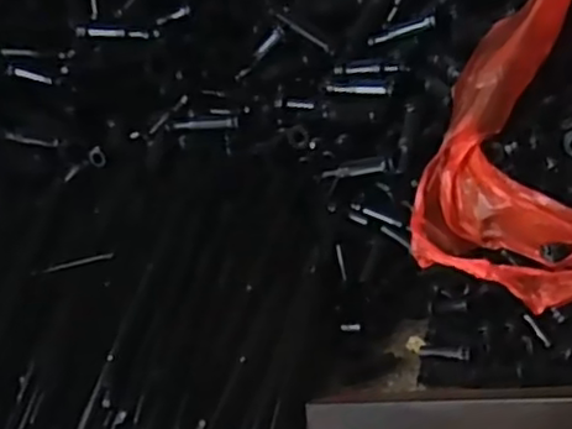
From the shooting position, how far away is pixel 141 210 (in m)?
0.605

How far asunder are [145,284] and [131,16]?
0.982 feet

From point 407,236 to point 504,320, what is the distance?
97mm

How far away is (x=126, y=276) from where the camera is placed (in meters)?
0.562

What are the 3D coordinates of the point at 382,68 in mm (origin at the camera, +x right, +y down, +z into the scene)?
(81, -114, 623)

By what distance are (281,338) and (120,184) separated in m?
0.201

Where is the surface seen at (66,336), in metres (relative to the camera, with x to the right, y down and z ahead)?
(-0.144, 0.086, 0.535)

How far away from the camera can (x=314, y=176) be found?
592 millimetres

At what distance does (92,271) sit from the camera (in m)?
0.567

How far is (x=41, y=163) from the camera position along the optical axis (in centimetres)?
67.0

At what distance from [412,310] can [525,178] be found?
124 mm

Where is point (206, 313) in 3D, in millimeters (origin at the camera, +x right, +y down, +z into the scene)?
(-51, 70, 533)

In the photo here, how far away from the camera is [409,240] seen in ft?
1.803

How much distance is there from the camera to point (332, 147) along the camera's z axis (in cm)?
61.2

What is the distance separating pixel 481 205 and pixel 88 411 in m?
0.292

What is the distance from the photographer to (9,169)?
26.31 inches

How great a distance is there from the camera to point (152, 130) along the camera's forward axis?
687 millimetres
